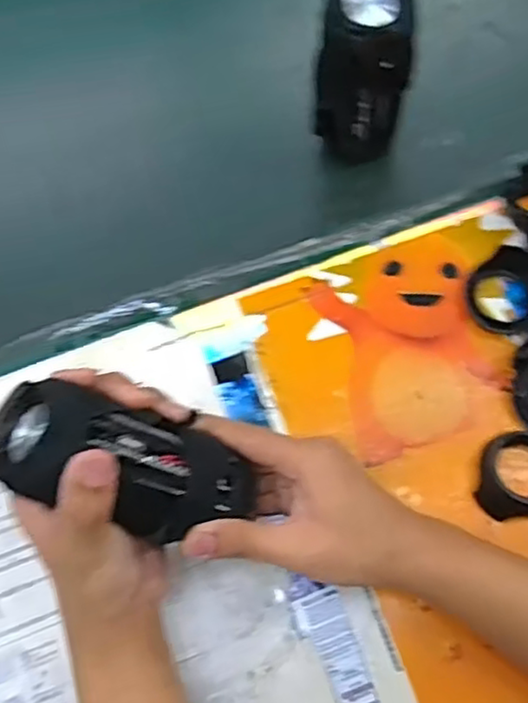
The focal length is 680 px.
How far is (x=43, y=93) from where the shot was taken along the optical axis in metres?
0.912

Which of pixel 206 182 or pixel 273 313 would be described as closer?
pixel 273 313

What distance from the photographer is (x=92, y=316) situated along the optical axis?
1.783ft

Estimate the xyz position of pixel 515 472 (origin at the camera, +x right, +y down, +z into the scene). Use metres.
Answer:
(0.182, 0.088, 0.471)

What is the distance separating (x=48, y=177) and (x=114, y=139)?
108mm

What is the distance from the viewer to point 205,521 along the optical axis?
0.394 metres

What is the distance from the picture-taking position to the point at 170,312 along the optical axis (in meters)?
0.539

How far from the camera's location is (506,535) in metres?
0.461

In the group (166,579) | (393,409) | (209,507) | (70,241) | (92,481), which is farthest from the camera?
(70,241)

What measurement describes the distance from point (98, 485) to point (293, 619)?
0.621 feet

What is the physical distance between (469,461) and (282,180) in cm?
66.0

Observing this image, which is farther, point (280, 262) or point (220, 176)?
point (220, 176)

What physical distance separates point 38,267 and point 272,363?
0.524 metres

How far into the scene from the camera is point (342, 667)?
17.23 inches

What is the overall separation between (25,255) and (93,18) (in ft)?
1.038

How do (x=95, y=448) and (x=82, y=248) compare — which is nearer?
(x=95, y=448)

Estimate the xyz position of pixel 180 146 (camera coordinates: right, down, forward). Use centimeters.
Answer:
(-11.3, -28.9, 100.4)

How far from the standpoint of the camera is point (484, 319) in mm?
515

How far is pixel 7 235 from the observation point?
0.904m

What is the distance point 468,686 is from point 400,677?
44 millimetres

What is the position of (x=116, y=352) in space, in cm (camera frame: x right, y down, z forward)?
(-11.0, 0.3, 52.8)

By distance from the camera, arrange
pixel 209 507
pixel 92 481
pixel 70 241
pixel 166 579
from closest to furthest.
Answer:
pixel 92 481 < pixel 209 507 < pixel 166 579 < pixel 70 241

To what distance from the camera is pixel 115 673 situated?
38.7cm
